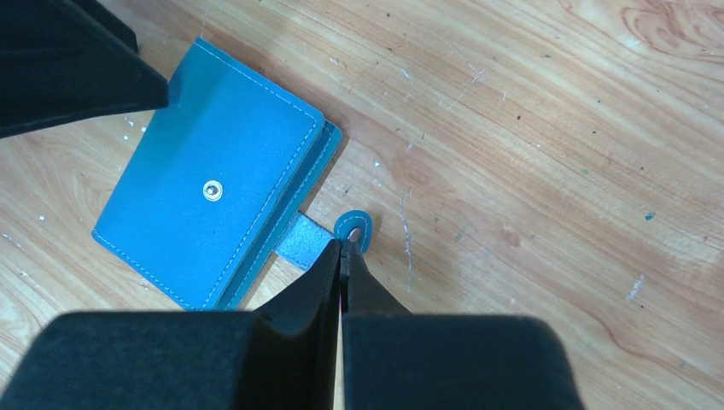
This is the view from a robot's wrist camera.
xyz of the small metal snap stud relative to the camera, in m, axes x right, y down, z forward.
(-0.063, -0.007, 0.157)
